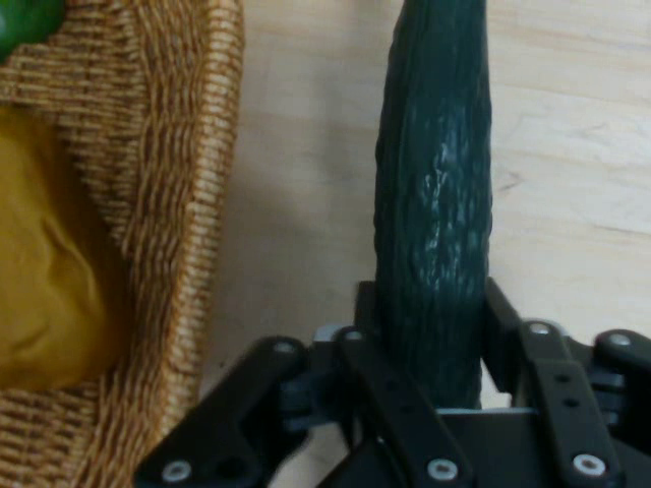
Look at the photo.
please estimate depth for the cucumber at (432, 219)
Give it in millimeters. Roughly 166 millimeters.
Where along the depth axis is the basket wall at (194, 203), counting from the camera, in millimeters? Roughly 164 millimeters.
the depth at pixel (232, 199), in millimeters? Roughly 242 millimeters.
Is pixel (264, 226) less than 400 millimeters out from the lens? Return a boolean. True
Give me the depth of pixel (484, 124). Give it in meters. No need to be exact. Roughly 0.17 meters.
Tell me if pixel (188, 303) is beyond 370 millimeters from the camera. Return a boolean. False
